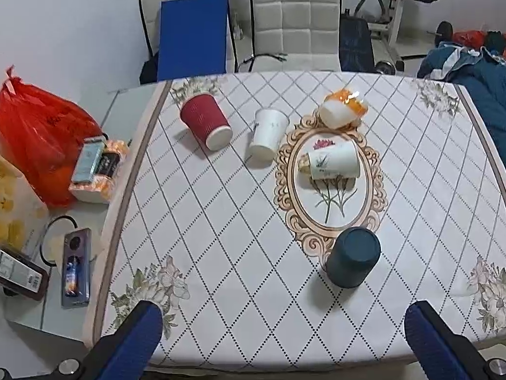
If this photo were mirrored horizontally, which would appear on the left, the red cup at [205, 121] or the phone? The red cup.
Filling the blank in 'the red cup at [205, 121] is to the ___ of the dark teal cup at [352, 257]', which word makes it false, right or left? Right.
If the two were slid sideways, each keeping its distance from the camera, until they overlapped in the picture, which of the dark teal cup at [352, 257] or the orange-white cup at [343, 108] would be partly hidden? The orange-white cup.
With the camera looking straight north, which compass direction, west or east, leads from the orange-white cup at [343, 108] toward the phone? West.
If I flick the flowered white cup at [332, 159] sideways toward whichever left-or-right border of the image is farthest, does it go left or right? Left.
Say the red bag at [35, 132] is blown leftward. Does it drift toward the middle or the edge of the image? The edge.
